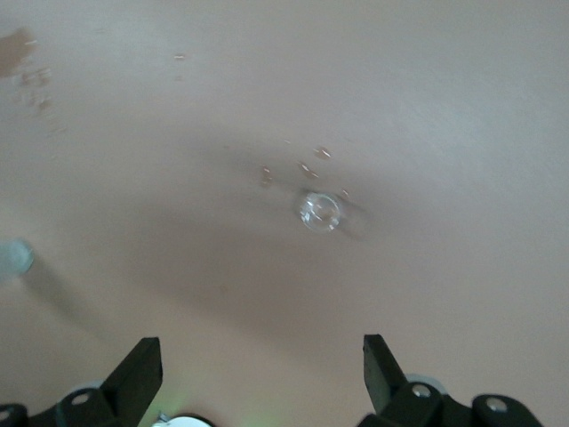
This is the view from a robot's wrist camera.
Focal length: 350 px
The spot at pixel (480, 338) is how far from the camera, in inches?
Around 19.3 in
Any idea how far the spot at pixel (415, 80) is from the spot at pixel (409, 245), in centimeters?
Around 22.4 cm
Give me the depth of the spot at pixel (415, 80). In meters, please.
Around 0.450 m
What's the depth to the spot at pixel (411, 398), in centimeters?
Around 10.2 cm
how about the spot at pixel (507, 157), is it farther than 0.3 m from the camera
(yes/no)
Yes
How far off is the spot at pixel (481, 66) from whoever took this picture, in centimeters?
Around 42.7 cm
